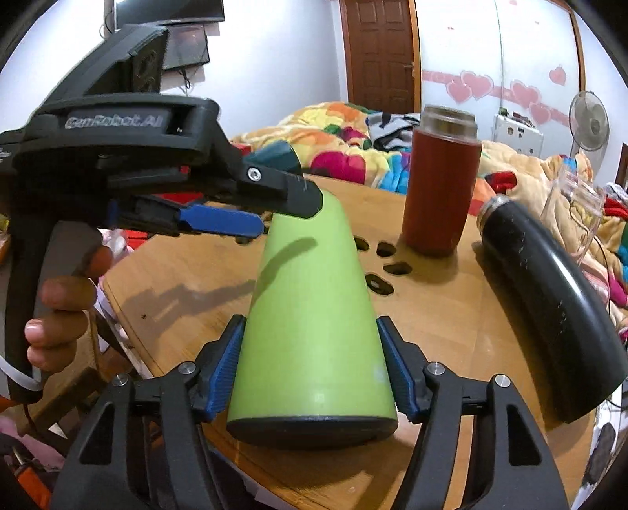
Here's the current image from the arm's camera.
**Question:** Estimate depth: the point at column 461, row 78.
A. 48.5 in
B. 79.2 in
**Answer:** A. 48.5 in

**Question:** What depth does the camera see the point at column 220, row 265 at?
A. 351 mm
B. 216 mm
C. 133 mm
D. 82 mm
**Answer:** B. 216 mm

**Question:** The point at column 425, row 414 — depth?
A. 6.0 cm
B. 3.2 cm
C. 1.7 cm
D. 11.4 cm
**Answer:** A. 6.0 cm

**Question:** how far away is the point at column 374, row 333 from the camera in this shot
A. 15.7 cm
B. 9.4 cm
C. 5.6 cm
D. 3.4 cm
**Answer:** B. 9.4 cm

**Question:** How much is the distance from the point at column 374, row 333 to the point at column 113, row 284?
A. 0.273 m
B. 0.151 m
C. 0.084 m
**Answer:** A. 0.273 m

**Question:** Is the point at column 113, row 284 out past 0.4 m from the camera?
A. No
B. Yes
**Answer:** A. No

